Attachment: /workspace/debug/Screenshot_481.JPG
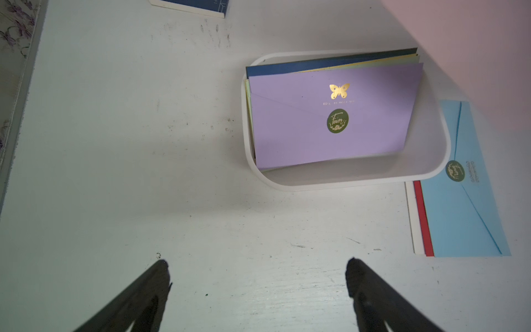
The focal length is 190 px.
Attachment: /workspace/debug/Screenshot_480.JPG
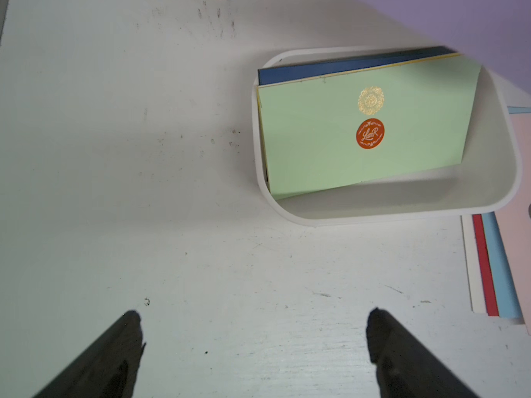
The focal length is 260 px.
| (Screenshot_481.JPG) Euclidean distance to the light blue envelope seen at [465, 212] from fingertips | 34 centimeters |
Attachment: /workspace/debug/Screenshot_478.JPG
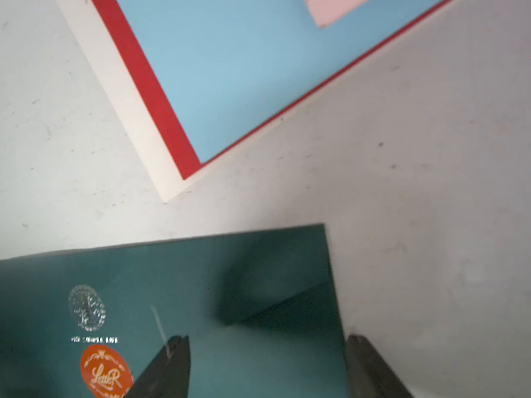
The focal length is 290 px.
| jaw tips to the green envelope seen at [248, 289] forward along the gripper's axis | 1 centimeter |
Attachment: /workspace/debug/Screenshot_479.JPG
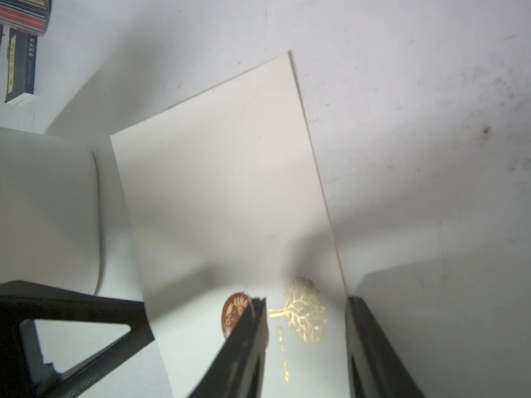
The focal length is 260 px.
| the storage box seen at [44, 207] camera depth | 19 centimeters |
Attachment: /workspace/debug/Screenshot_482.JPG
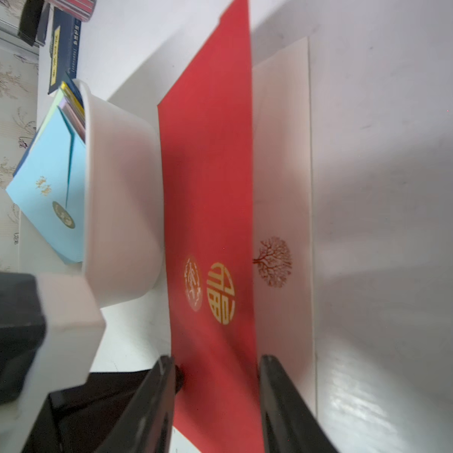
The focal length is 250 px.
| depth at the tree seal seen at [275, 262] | 13 centimeters |
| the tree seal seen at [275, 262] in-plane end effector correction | Right by 3 centimeters; up by 1 centimeter |
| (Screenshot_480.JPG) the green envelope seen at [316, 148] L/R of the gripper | Right |
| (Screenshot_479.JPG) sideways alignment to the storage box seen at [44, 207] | Left by 19 centimeters |
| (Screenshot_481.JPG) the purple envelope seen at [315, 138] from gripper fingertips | 18 centimeters |
